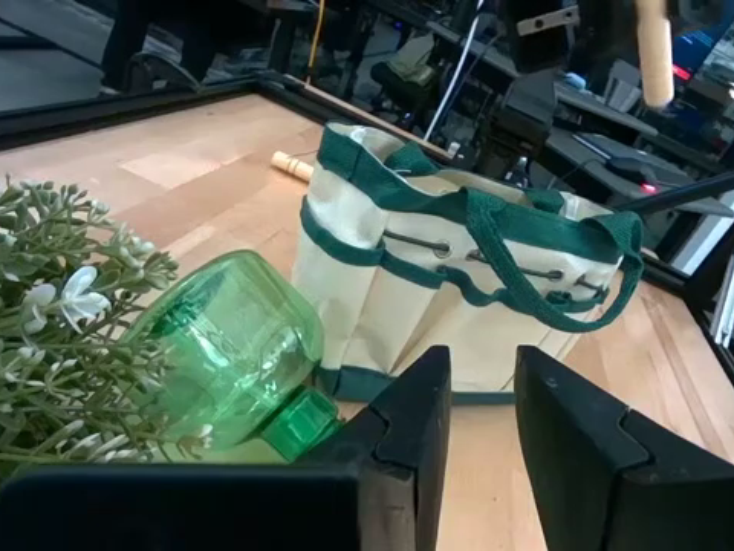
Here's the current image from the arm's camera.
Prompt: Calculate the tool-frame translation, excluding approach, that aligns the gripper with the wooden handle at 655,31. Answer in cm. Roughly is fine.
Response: right 12 cm, then up 9 cm

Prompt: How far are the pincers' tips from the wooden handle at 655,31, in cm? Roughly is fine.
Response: 27 cm

